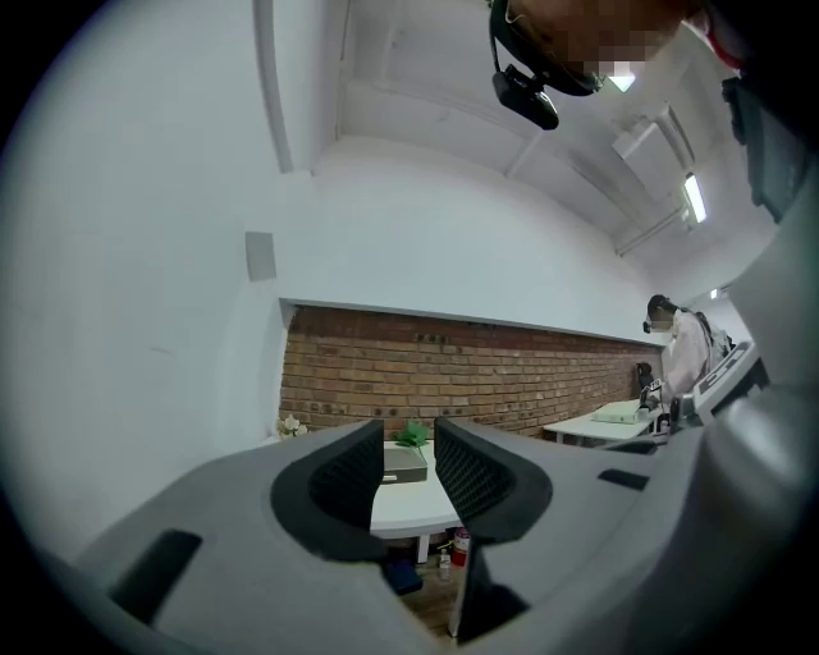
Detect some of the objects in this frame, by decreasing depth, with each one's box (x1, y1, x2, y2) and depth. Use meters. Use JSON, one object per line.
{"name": "green leafy plant", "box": [395, 420, 429, 448], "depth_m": 0.838}
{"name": "gray box", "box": [246, 232, 276, 281], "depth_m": 0.699}
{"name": "gray box", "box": [381, 448, 427, 485], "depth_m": 0.517}

